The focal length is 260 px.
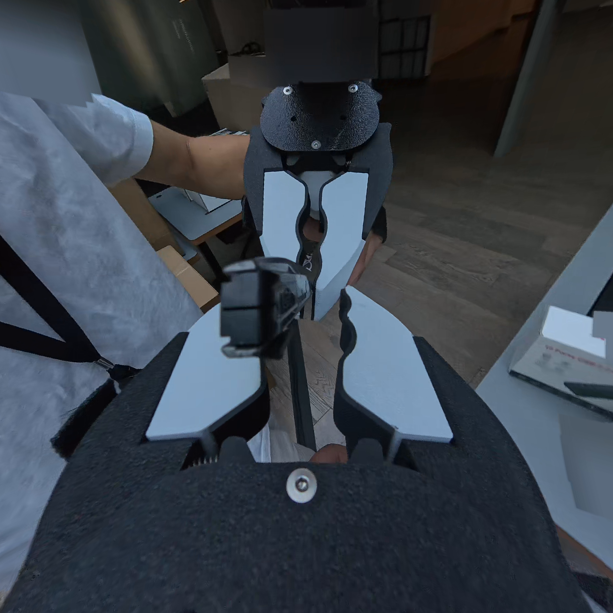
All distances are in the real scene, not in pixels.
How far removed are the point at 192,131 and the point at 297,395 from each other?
3290mm

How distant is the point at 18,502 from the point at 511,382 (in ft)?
1.85

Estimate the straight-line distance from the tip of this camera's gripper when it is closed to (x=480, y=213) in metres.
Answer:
2.39

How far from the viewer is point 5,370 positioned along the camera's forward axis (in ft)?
0.61

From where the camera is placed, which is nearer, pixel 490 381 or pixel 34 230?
pixel 34 230

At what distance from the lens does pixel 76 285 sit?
0.810ft

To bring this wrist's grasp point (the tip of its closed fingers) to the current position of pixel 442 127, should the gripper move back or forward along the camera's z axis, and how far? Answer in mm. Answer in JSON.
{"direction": "forward", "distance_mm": 3011}

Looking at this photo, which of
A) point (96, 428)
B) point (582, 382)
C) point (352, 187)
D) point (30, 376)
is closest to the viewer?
point (96, 428)

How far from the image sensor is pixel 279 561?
0.04 metres

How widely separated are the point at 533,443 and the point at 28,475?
1.751 feet

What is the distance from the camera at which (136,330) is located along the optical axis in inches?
11.44

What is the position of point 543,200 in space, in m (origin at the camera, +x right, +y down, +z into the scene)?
(1.783, -0.796, 1.934)

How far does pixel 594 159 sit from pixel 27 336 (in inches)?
136.19

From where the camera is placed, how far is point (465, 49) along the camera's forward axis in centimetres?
454.0

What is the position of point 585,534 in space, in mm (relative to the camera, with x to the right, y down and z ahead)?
(310, 253, 285)

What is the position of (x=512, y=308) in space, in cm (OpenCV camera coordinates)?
(114.5, 1.0, 143.1)

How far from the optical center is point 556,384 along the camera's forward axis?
36.4 cm

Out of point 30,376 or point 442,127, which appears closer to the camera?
point 30,376

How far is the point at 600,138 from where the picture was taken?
212.5 centimetres

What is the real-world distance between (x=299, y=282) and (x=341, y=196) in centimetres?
7.9

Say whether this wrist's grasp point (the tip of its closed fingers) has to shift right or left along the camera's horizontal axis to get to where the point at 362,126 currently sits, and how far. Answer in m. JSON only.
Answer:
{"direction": "right", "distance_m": 0.035}

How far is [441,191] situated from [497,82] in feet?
10.12

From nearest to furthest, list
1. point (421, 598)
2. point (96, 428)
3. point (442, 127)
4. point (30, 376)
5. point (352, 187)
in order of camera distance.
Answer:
point (421, 598) < point (96, 428) < point (352, 187) < point (30, 376) < point (442, 127)

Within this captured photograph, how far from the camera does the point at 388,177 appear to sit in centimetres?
15.1

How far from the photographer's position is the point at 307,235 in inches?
8.62

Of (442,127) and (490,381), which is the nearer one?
(490,381)

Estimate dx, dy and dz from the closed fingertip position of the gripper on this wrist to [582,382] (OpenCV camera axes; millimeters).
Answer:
(363, 110, 194)
